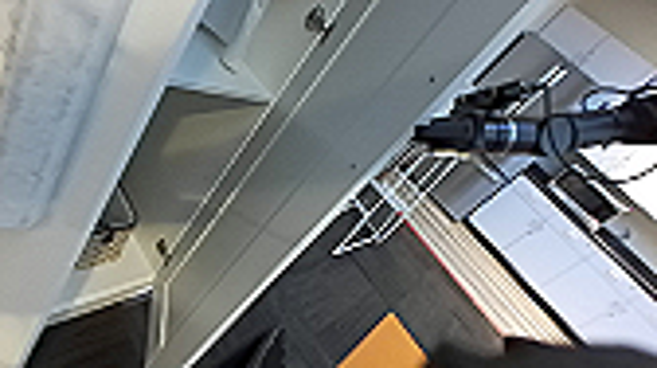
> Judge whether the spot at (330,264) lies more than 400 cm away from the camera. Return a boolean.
False
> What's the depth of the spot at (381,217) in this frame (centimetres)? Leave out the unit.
259
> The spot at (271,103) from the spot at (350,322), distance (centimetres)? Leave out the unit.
121
